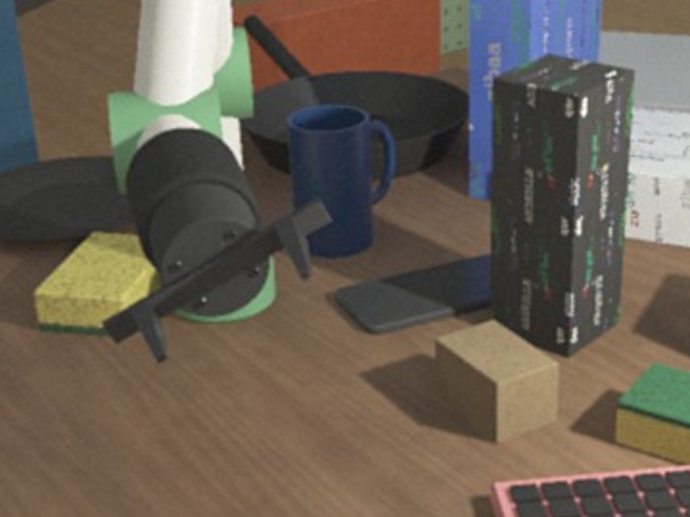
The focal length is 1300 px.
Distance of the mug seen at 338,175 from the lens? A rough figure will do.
about 108cm
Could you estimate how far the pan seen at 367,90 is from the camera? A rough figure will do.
about 143cm
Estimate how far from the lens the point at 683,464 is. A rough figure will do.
about 81cm
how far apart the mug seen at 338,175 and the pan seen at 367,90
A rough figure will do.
about 37cm
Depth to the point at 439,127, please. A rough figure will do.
about 137cm
